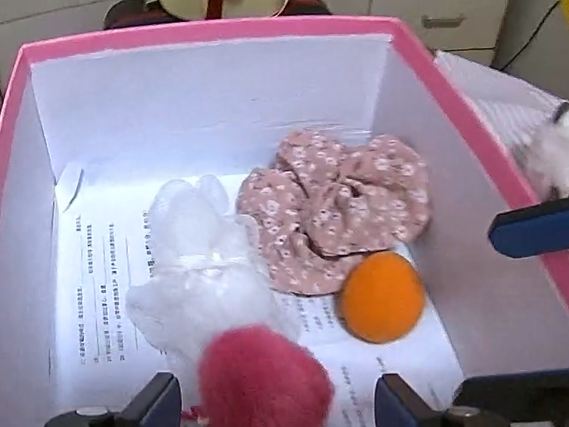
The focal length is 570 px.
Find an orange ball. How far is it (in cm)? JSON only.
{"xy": [378, 299], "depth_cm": 26.0}
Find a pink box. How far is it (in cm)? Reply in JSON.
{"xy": [190, 31], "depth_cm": 26.5}
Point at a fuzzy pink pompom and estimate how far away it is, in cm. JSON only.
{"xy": [265, 412], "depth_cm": 20.7}
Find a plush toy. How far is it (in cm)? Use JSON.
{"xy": [567, 148], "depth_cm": 30.1}
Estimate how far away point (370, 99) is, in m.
0.316
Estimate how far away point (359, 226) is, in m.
0.272
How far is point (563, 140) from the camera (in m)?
0.304
